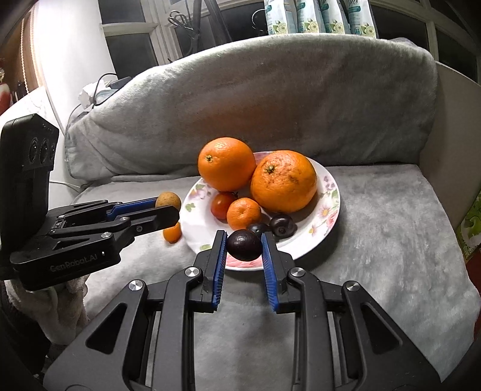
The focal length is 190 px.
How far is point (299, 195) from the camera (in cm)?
17.3
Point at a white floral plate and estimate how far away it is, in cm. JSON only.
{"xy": [314, 220], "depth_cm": 17.1}
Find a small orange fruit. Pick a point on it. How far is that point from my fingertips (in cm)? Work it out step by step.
Where the fingertips would meet: pixel (243, 241), depth: about 12.9 cm
Small orange fruit: pixel (226, 163), depth: about 18.8 cm
Ahead = object depth - fingertip depth = 18.8 - 12.9 = 5.9 cm
Right of the fingertips: about -1.7 cm
Down from the fingertips: about -6.4 cm
Straight-line distance = sqrt(ahead^2 + right^2 + down^2) = sqrt(5.9^2 + (-1.7)^2 + (-6.4)^2) = 8.9 cm
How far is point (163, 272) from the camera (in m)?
0.184
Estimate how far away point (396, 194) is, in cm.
17.8
